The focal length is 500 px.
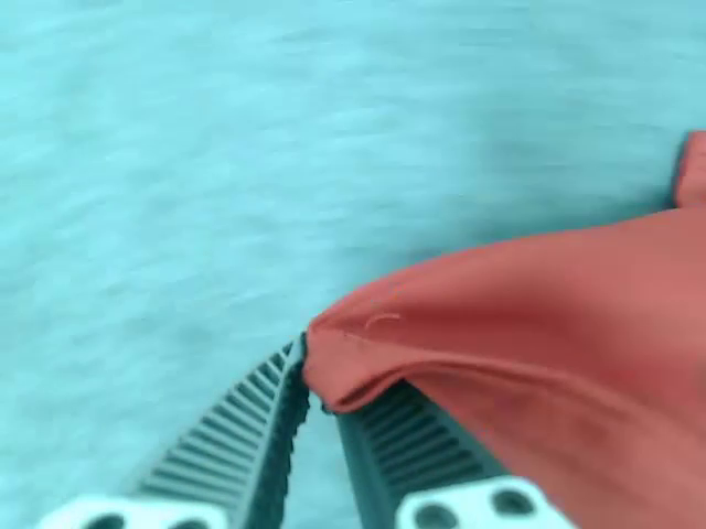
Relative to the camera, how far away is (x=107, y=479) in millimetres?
196

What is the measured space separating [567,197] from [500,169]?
0.099ft

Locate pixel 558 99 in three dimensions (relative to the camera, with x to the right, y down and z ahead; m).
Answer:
(0.092, -0.073, 0.221)

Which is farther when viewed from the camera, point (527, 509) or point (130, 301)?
point (130, 301)

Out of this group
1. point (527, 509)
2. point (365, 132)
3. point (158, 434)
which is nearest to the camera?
point (527, 509)

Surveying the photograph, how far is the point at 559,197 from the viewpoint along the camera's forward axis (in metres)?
0.21

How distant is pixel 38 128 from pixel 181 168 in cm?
7.4

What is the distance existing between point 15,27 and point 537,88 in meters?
0.26

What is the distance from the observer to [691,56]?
0.726 feet

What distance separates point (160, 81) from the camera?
0.23 metres

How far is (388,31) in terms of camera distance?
0.23 meters

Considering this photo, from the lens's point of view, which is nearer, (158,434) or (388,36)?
(158,434)

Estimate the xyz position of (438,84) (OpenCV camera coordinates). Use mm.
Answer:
(40, -82, 226)

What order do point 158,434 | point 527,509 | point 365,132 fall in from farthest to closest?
point 365,132, point 158,434, point 527,509

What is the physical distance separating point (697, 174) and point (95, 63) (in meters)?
0.27

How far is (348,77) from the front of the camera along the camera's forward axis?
9.05 inches

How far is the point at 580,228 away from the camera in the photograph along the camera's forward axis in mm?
208

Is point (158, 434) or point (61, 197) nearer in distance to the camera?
point (158, 434)

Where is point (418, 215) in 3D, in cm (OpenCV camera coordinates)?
(2.9, -2.2, 21.4)

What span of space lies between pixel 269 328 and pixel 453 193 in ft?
0.32

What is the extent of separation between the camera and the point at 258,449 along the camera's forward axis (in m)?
0.09

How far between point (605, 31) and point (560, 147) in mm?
61

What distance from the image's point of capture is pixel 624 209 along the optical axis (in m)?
0.21
